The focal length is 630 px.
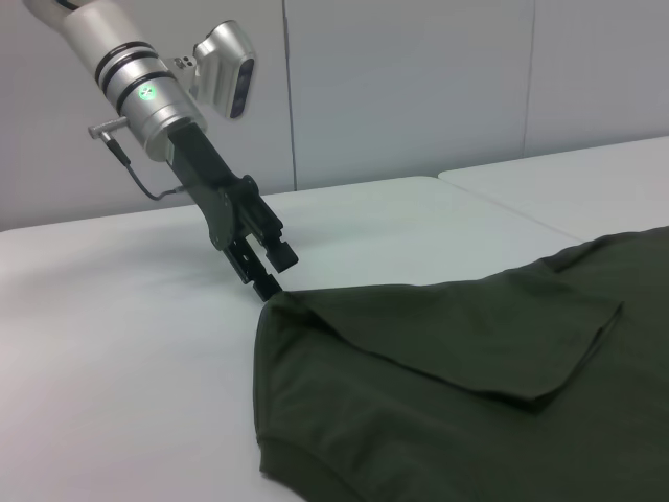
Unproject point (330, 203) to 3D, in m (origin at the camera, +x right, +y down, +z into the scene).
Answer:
(-0.013, -0.065, 0.829)

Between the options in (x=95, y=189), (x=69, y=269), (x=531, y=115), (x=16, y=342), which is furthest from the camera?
(x=531, y=115)

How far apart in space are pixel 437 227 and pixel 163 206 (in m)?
0.380

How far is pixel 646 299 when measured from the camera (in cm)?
52.4

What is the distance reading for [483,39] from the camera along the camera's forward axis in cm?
93.1

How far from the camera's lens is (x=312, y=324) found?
19.82 inches

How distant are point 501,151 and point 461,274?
1.556ft

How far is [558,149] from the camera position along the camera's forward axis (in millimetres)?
1045

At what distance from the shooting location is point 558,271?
0.581m

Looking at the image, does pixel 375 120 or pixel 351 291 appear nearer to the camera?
pixel 351 291

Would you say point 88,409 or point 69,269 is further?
point 69,269

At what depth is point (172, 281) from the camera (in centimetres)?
61.3

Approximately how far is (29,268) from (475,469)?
518 mm

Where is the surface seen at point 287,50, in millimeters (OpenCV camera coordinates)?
(-70, -268, 844)

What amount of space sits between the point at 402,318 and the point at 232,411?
15.7cm

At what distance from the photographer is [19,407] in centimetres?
43.0

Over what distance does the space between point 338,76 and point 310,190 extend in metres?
0.162

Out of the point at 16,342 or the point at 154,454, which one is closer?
the point at 154,454

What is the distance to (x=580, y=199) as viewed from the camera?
2.626 feet

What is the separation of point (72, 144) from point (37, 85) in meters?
0.079

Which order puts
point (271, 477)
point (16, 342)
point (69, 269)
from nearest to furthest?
point (271, 477)
point (16, 342)
point (69, 269)

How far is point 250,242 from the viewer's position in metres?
0.693

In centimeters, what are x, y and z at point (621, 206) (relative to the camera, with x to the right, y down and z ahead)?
(33.5, -5.5, 76.2)
